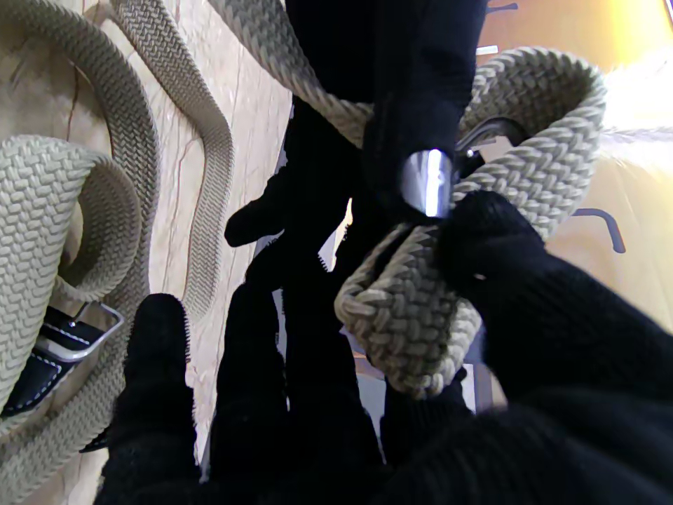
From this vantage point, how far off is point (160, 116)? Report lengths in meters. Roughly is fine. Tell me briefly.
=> Depth: 0.30 metres.
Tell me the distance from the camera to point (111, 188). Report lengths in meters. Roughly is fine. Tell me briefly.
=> Estimated at 0.19 metres.
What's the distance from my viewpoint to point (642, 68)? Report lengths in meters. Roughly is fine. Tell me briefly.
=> Roughly 0.61 metres.
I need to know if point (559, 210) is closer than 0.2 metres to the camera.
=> Yes
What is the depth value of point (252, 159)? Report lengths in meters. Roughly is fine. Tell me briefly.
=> Maybe 0.53 metres.
